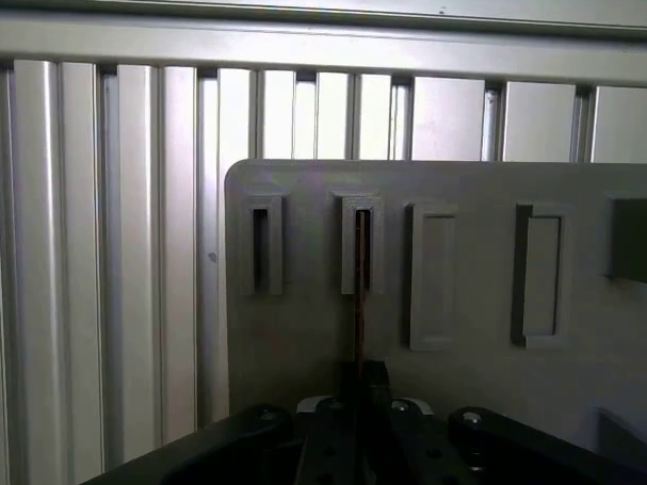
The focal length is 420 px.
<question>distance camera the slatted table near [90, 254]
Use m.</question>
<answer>0.172 m</answer>
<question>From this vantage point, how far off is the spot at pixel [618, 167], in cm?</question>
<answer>17.4 cm</answer>
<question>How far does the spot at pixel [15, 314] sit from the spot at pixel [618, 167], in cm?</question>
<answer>25.9 cm</answer>
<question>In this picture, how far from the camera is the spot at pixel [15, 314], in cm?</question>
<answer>17.3 cm</answer>
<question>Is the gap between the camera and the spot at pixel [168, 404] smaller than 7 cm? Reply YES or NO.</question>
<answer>NO</answer>
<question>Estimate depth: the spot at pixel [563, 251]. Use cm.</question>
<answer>16.7 cm</answer>
